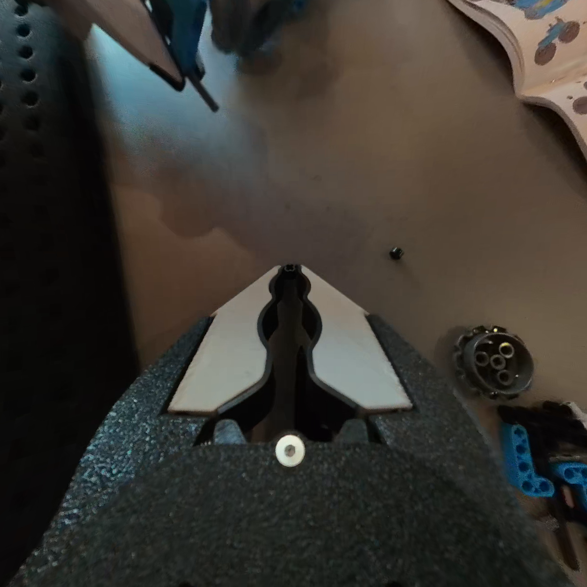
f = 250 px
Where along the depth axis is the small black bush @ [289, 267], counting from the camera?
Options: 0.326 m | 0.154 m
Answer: 0.154 m
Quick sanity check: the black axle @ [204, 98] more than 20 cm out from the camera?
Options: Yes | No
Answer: No
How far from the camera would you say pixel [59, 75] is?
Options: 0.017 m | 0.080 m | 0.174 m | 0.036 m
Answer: 0.174 m
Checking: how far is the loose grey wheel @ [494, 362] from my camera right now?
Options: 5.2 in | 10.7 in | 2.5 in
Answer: 5.2 in
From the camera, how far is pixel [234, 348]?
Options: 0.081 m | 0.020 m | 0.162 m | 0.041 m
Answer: 0.081 m
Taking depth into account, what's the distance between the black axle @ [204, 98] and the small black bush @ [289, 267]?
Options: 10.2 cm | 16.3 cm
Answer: 10.2 cm
